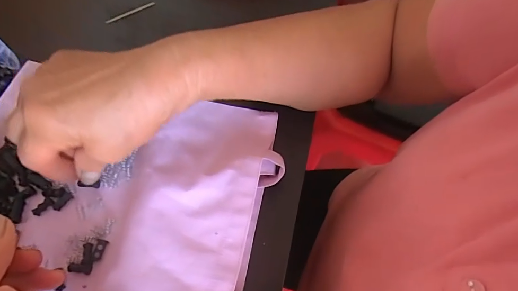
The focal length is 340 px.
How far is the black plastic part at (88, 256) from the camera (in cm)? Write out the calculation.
Edge pixels: (101, 238), (76, 274)
Actual size ≈ 3.3 cm
Apparent size = √((101 - 76)² + (274 - 238)²) = 44 px
Distance = focal length · actual size / apparent size = 340 · 3.3 / 44 = 25.5 cm
